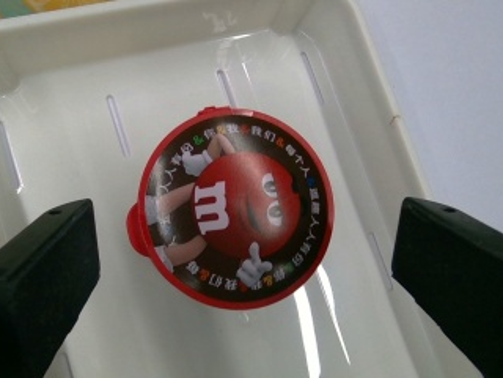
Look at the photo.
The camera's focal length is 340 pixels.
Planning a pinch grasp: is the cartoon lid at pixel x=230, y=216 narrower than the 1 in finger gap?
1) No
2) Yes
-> 1)
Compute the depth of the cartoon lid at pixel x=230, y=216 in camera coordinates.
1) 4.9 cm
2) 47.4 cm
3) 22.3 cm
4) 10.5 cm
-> 4)
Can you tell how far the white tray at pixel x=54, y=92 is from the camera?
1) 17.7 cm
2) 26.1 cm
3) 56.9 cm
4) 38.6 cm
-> 1)
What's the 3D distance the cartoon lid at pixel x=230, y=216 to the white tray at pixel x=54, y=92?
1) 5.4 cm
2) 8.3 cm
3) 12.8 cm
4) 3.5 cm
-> 3)
